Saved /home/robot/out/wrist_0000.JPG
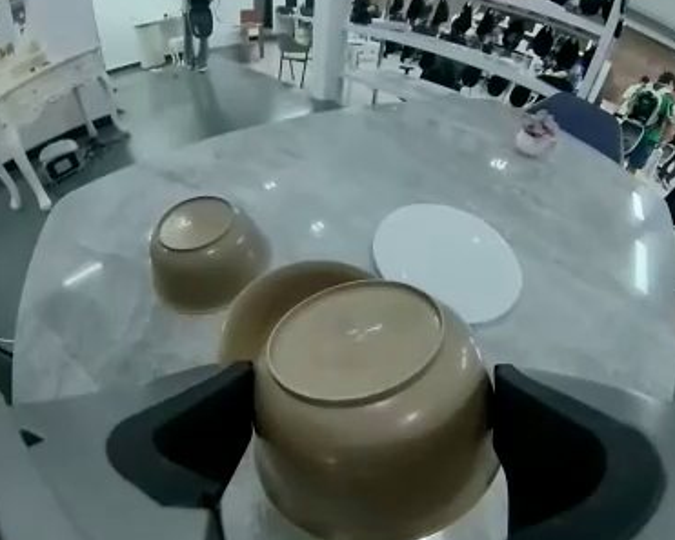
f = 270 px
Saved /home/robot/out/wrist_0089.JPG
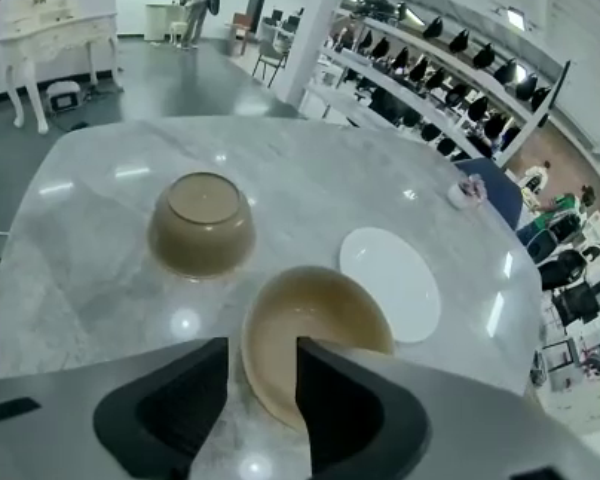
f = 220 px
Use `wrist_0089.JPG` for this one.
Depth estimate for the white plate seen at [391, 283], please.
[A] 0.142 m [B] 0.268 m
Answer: B
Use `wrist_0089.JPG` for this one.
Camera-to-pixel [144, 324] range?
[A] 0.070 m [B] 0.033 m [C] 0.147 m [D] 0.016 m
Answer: C
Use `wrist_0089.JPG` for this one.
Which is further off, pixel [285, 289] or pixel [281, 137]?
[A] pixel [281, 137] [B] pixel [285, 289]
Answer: A
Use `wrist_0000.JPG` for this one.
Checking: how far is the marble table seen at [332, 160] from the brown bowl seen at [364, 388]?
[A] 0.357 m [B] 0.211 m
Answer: A
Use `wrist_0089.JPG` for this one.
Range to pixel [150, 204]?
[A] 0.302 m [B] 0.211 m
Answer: B
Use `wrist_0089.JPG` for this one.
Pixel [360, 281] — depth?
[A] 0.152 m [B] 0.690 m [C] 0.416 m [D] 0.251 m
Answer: D
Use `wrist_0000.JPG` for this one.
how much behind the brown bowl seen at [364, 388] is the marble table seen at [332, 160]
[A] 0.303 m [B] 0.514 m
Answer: A
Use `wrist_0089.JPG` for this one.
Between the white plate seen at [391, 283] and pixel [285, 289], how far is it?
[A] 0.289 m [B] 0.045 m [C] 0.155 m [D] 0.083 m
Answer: C
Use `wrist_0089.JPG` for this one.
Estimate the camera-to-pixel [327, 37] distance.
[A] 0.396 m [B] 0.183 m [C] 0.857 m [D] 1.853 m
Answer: D
